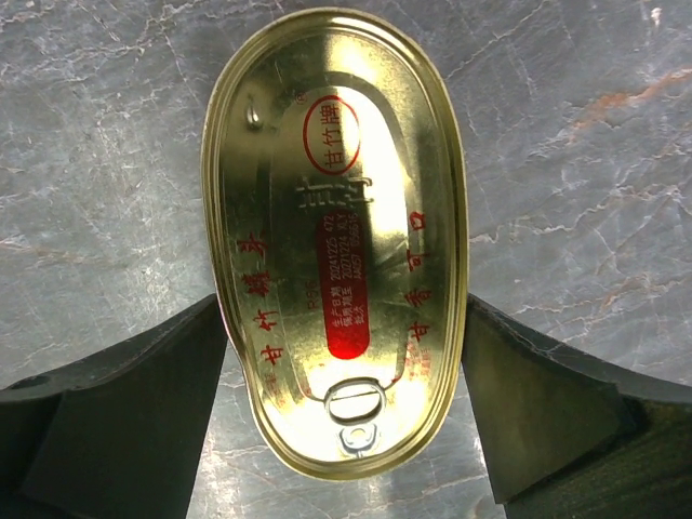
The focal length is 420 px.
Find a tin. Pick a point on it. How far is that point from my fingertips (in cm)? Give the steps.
Where the fingertips would meet: pixel (340, 308), depth ~ 14.9 cm
Tin: pixel (335, 189), depth ~ 11.2 cm
Forward = object depth - fingertip depth = 11.2 - 14.9 = -3.7 cm
Right of the fingertips ~ -0.1 cm
Down from the fingertips ~ -3.6 cm
Straight-line distance = sqrt(forward**2 + right**2 + down**2) = sqrt((-3.7)**2 + (-0.1)**2 + (-3.6)**2) = 5.2 cm
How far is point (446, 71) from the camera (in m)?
0.145
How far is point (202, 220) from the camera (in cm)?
15.2
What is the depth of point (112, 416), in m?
0.076
